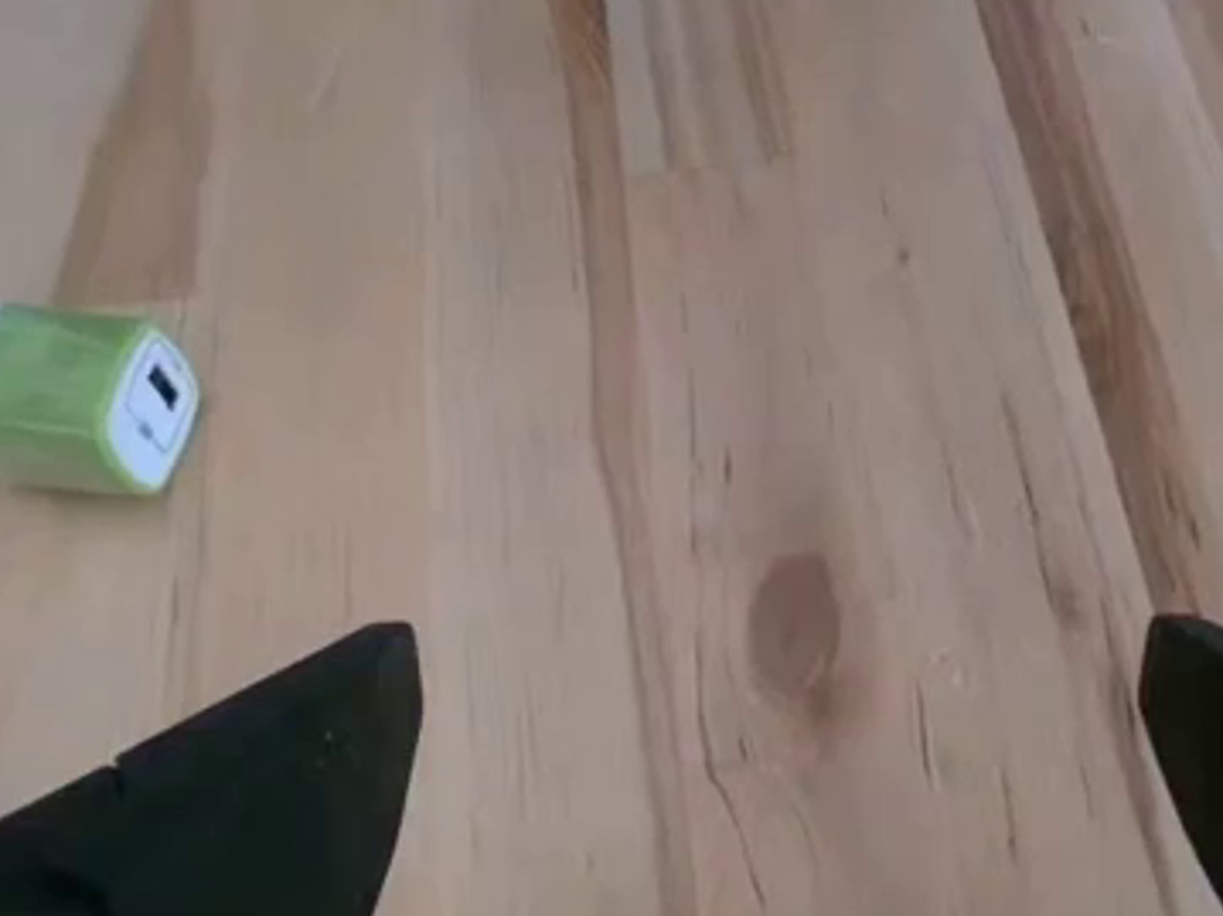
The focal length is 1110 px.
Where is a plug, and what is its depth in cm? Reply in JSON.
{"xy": [59, 396], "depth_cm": 19.3}
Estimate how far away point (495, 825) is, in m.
0.188
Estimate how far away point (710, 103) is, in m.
0.252
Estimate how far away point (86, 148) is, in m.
0.252
